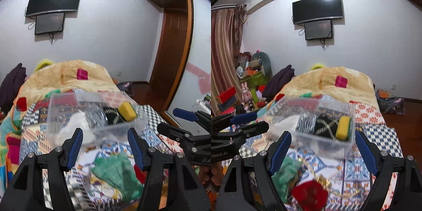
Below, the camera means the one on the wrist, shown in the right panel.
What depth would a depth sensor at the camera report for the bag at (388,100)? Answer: around 110 cm
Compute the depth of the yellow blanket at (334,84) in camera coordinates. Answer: around 70 cm
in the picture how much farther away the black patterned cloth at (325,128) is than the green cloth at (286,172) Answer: around 10 cm
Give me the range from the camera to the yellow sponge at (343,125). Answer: around 25 cm
